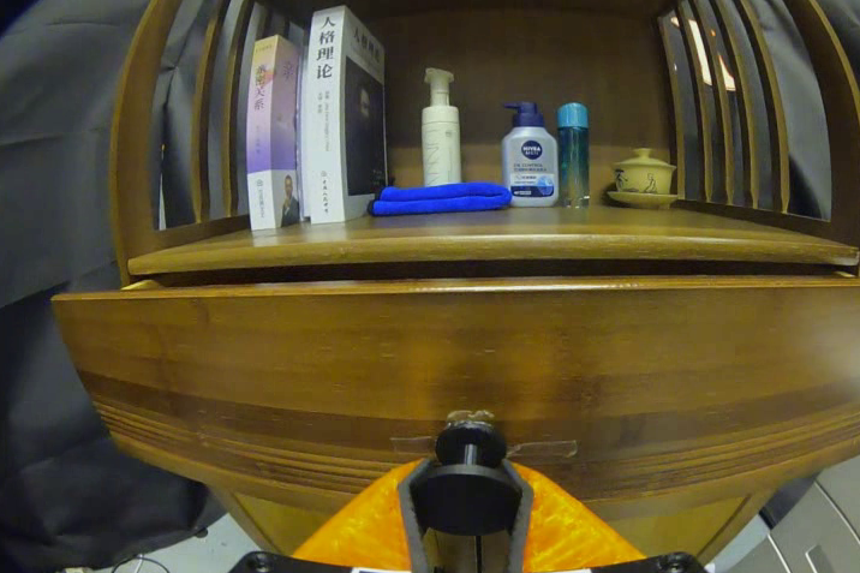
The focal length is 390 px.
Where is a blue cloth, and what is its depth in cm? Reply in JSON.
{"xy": [440, 200], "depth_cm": 35.2}
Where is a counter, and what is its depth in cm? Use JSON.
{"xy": [490, 238], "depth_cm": 19.4}
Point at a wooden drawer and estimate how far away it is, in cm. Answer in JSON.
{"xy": [490, 374], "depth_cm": 14.0}
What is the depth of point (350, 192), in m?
0.34
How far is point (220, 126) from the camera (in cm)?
30.1
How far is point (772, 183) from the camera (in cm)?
26.8
